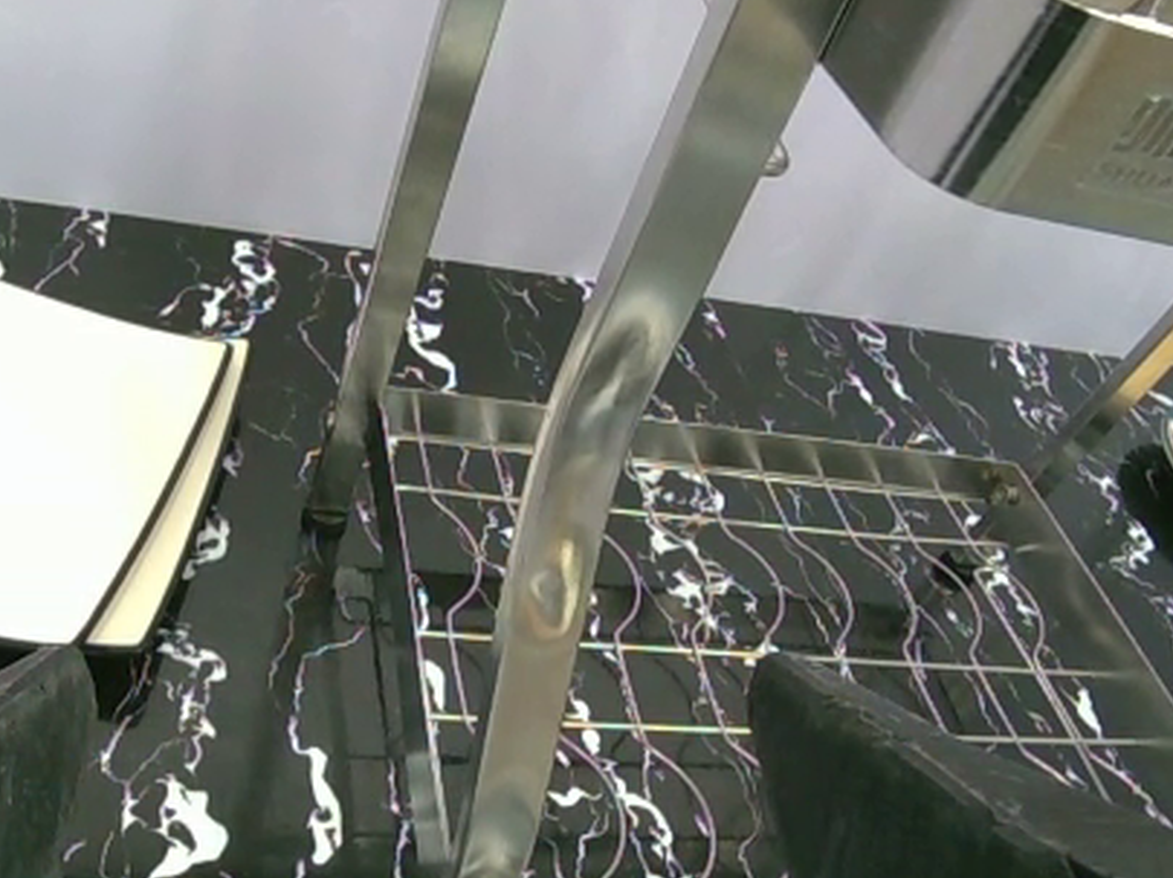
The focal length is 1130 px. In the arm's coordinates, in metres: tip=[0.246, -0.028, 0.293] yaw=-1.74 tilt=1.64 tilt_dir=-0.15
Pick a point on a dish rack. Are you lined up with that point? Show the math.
Dish rack: pixel (629, 386)
Spot straight below the gripper: below the picture
Gap right in the picture ≈ 0.048 m
Gap up in the picture ≈ 0.105 m
Picture right, in the arm's axes = (cos(yaw), sin(yaw)) = (cos(-1.74), sin(-1.74)) = (-0.168, -0.986)
Picture up, in the arm's axes = (-sin(yaw), cos(yaw)) = (0.986, -0.168)
Move = gap right × picture right + gap up × picture up = 0.048 × (-0.168, -0.986) + 0.105 × (0.986, -0.168) = (0.095, -0.065) m
Target = tip + move = (0.246, -0.028) + (0.095, -0.065) = (0.341, -0.093) m
Length of the move = √(0.095² + (-0.065)²) = 0.115 m
Lined up (within 0.02 m)? 0.115 ≥ 0.02, so no
